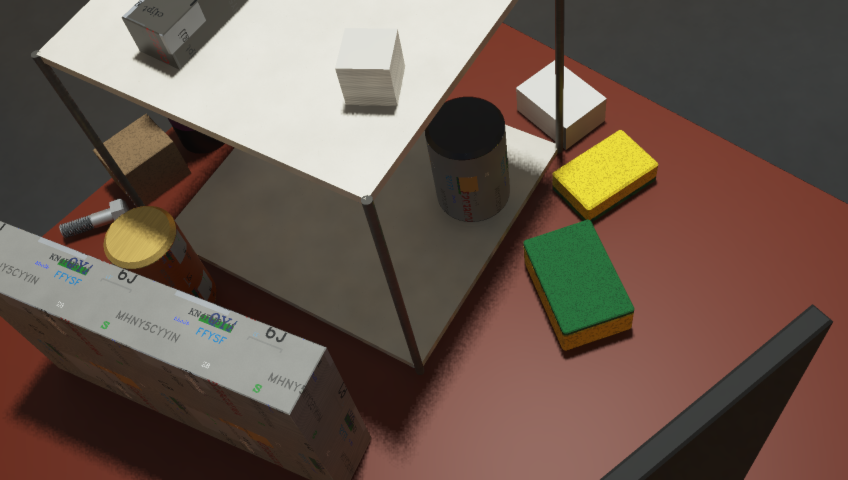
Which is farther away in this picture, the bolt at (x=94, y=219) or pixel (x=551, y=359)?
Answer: the bolt at (x=94, y=219)
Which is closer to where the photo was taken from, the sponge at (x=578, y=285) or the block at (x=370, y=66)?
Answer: the block
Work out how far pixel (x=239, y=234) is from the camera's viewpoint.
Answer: 36 inches
